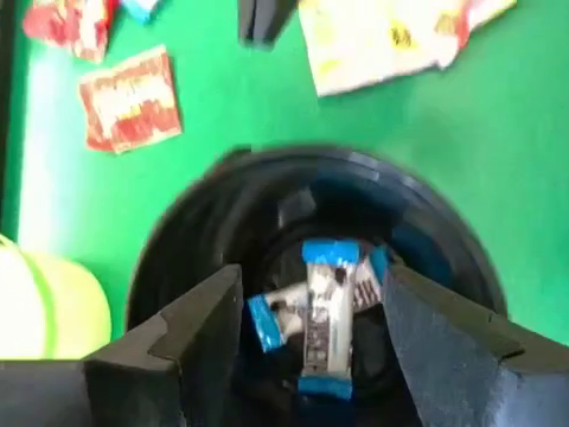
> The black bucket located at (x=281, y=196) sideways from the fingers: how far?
left: 11 millimeters
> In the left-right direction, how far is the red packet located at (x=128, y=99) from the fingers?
left: 135 millimeters
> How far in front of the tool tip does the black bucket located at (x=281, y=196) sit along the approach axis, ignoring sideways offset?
87 millimeters
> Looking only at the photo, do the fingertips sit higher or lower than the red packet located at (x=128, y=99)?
lower
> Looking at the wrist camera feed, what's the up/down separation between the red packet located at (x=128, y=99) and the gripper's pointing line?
up: 40 millimeters
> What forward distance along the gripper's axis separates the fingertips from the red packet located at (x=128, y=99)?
224 millimeters
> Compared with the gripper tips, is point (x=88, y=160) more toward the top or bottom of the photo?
top
